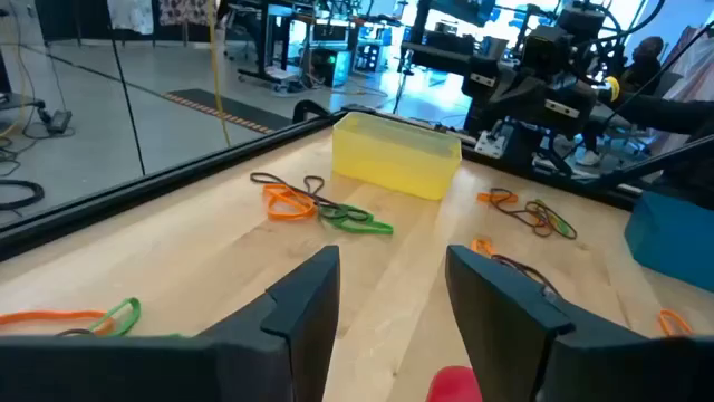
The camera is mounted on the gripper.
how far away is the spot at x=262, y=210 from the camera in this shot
41.0 centimetres
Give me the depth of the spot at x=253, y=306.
6.9 centimetres
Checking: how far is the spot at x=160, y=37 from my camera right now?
488.1 centimetres
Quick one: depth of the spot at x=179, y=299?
27.7 centimetres
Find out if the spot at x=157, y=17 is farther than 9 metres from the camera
no
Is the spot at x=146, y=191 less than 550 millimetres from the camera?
yes
